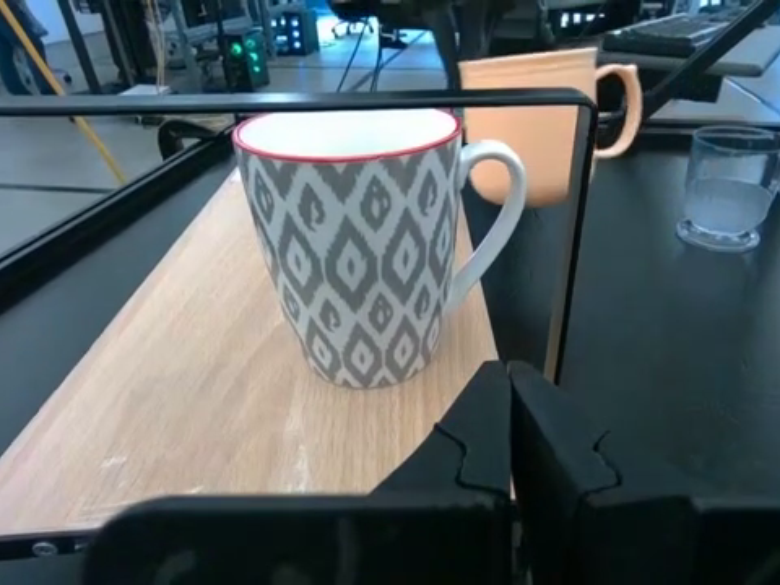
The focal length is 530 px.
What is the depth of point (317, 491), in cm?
18.9
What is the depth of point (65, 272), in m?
0.413
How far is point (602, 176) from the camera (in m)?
0.588
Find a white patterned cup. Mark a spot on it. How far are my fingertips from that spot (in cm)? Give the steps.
Where the fingertips would meet: at (507, 389), depth ≈ 11.0 cm
White patterned cup: at (355, 176), depth ≈ 17.0 cm
Ahead = object depth − fingertip depth = 17.0 − 11.0 = 6.0 cm
Right of the fingertips ≈ -4.4 cm
Down from the fingertips ≈ -5.8 cm
Distance = √(ahead² + right² + down²) = √(6.0² + (-4.4)² + (-5.8)²) = 9.4 cm
